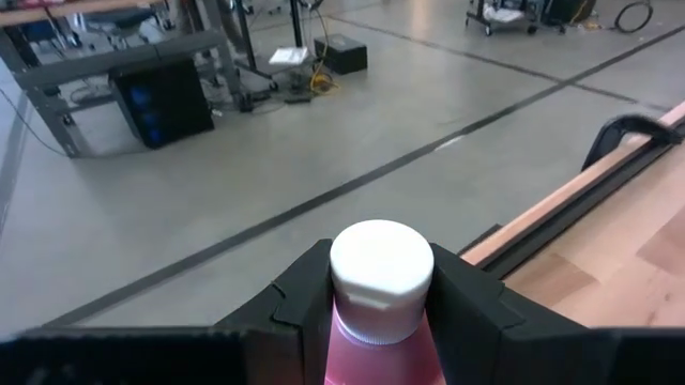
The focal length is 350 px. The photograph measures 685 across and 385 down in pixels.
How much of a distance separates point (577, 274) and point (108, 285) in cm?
163.3

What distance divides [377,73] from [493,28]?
1592 mm

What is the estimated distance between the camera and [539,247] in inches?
12.92

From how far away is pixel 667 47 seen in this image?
294.9 cm

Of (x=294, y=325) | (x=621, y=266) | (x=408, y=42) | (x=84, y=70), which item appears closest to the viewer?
(x=294, y=325)

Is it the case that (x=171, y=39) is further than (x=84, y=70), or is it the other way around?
(x=171, y=39)

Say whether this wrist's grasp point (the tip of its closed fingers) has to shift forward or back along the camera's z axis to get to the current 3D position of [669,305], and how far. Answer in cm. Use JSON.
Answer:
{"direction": "forward", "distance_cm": 16.7}

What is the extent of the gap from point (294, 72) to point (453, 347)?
10.150ft

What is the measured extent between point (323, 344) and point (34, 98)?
2.625 m

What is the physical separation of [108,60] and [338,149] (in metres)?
1.434

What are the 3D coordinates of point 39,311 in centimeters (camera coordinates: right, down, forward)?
(-117.8, 44.6, 131.9)

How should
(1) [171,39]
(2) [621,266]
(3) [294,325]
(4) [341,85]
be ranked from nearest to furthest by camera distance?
(3) [294,325]
(2) [621,266]
(1) [171,39]
(4) [341,85]

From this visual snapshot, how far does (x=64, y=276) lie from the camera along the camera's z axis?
145.0cm

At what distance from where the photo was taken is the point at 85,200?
1.855 meters

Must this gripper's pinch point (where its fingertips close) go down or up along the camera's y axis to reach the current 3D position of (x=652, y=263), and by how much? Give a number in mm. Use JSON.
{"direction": "down", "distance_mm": 42}

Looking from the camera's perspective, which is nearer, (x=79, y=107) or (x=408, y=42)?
(x=79, y=107)

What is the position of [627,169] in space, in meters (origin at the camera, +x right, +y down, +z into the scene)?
(0.327, -0.030, 0.397)

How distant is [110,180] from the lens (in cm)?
198.6

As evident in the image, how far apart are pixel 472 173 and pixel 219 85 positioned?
1.994 meters

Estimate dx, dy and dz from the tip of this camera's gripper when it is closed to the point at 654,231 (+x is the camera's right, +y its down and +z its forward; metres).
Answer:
(0.295, 0.016, 0.229)

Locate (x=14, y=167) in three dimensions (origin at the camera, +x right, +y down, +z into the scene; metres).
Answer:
(-2.086, -0.179, 2.162)

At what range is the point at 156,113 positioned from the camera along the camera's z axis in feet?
6.977

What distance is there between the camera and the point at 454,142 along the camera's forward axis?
2.059m

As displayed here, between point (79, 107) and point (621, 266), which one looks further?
point (79, 107)

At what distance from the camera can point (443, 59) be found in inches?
123.47

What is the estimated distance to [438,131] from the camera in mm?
2184

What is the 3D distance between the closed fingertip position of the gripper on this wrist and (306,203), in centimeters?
162.5
